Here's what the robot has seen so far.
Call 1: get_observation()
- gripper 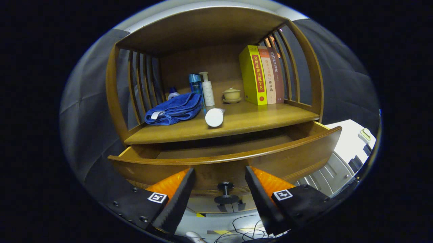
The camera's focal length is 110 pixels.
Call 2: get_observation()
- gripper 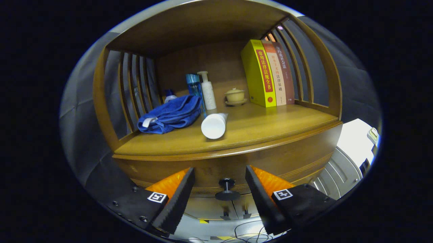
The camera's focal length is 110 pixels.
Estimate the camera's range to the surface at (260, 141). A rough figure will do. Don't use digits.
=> sixteen centimetres
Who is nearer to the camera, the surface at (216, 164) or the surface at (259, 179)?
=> the surface at (259, 179)
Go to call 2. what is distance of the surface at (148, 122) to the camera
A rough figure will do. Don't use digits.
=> twenty-five centimetres
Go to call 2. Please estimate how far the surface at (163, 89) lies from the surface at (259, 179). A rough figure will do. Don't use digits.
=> fifty-seven centimetres
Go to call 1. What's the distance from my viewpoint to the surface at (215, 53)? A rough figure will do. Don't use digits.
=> forty-six centimetres
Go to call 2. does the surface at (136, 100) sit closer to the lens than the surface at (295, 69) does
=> no
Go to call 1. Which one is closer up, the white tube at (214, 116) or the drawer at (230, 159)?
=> the drawer
